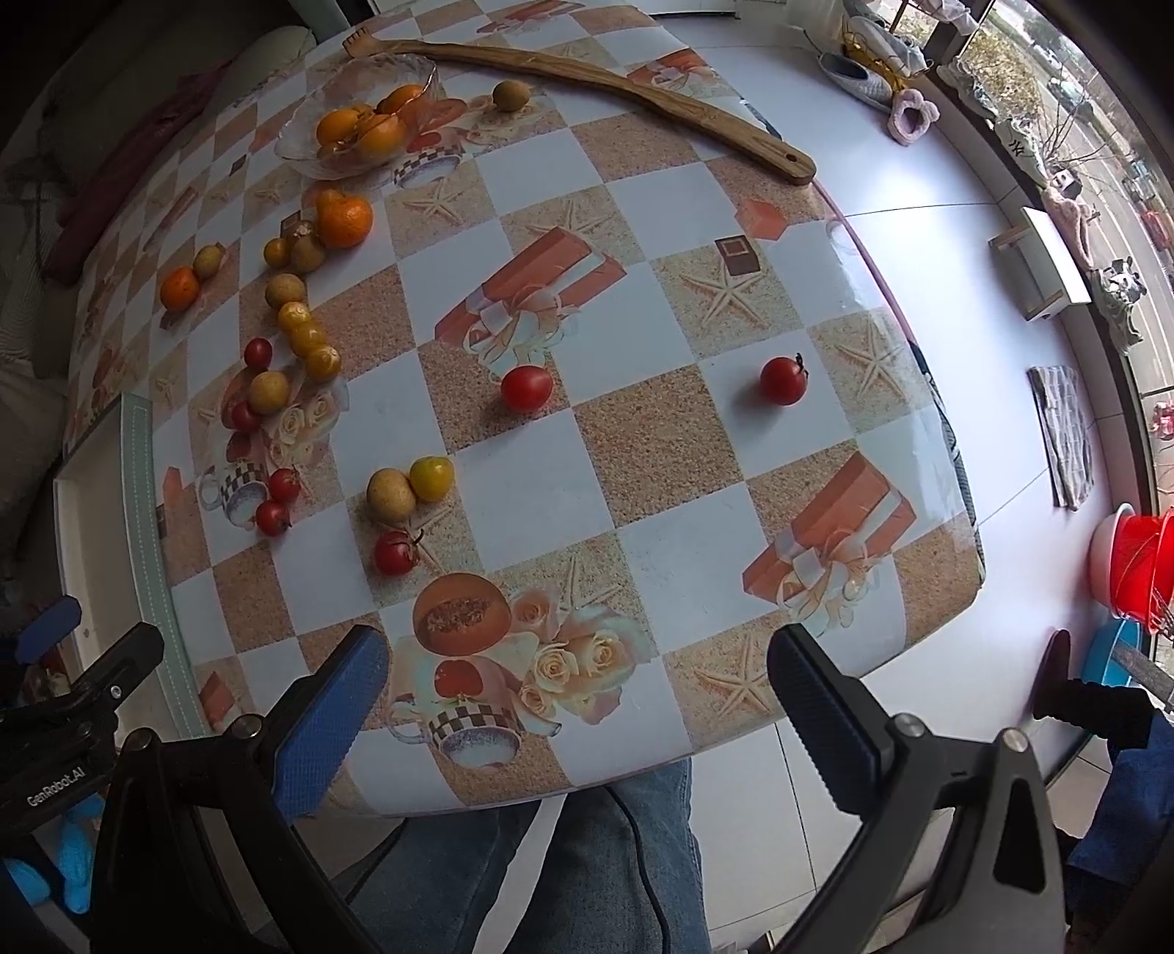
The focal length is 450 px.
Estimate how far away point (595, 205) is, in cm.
22.2
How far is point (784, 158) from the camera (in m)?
0.202
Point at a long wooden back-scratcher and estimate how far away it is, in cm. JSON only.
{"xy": [780, 157], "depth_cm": 20.2}
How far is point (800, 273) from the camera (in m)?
0.207
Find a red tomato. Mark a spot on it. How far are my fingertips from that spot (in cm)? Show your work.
Where the fingertips would meet: pixel (580, 625), depth ~ 12.9 cm
Red tomato: pixel (527, 385), depth ~ 20.4 cm
Ahead = object depth - fingertip depth = 20.4 - 12.9 = 7.5 cm
Right of the fingertips ~ -2.4 cm
Down from the fingertips ~ -9.0 cm
Straight-line distance = sqrt(ahead**2 + right**2 + down**2) = sqrt(7.5**2 + (-2.4)**2 + (-9.0)**2) = 12.0 cm
